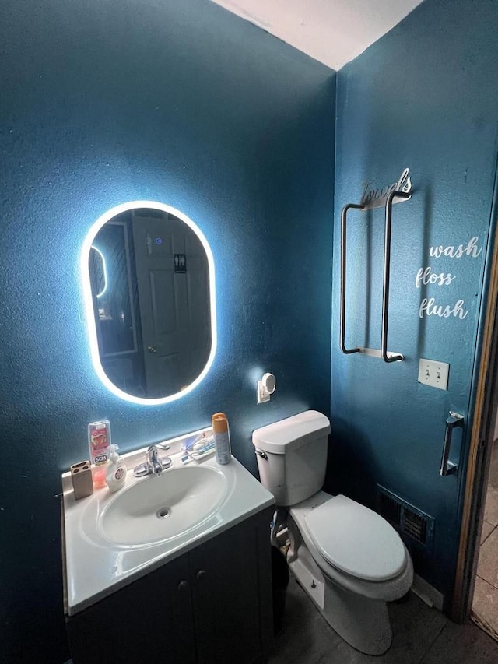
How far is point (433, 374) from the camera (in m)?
1.23
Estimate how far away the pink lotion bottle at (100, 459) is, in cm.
106.1
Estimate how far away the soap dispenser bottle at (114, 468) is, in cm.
104.7
